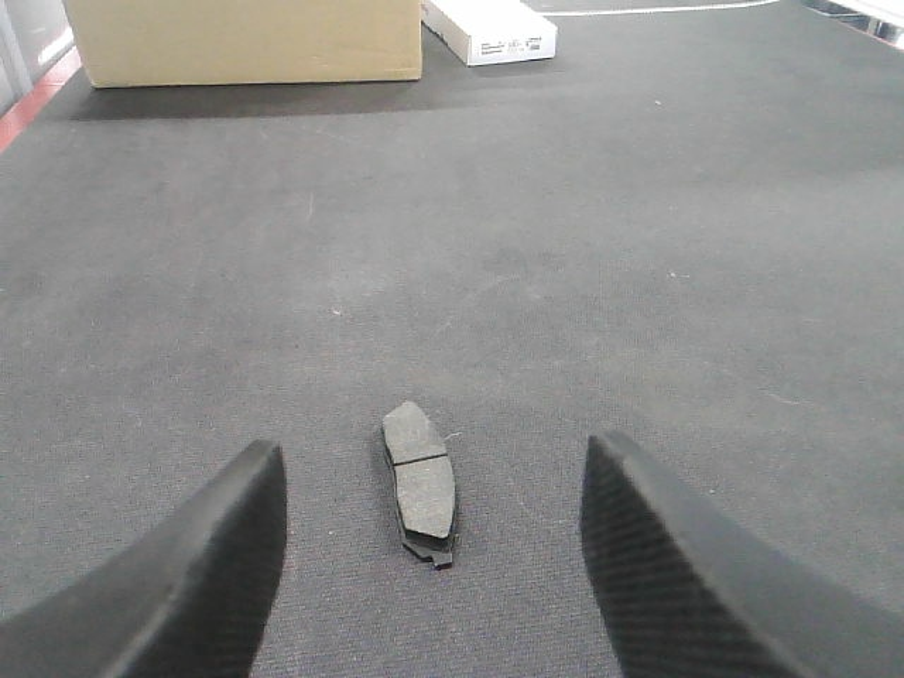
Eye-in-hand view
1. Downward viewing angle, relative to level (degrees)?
about 38 deg
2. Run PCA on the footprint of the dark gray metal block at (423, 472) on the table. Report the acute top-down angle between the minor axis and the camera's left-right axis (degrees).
about 12 deg
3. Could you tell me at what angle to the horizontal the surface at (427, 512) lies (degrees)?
about 1 deg
